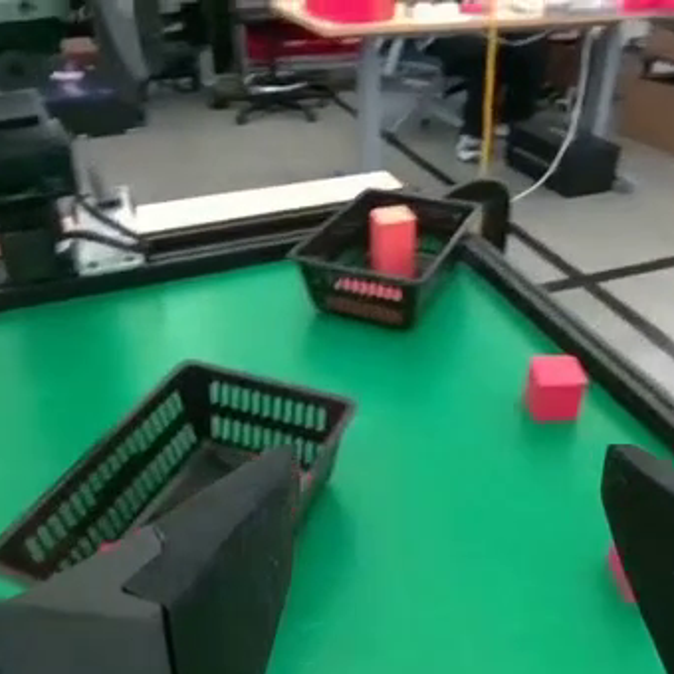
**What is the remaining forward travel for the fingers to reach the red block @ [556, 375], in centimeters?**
28.4 centimeters

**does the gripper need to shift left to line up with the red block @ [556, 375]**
no

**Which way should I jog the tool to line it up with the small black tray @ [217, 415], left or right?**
left

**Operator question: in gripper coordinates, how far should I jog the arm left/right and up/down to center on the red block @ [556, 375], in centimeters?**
right: 9.5 centimeters, down: 9.8 centimeters

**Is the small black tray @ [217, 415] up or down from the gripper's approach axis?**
down

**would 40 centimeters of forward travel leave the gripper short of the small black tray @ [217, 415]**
no

